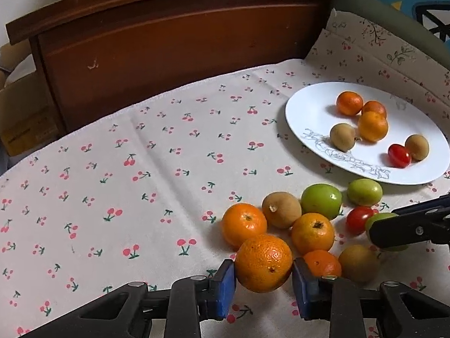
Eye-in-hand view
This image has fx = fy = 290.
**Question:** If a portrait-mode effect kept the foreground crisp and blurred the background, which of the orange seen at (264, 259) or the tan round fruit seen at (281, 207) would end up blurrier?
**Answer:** The tan round fruit.

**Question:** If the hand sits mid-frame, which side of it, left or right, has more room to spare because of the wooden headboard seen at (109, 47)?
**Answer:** Right.

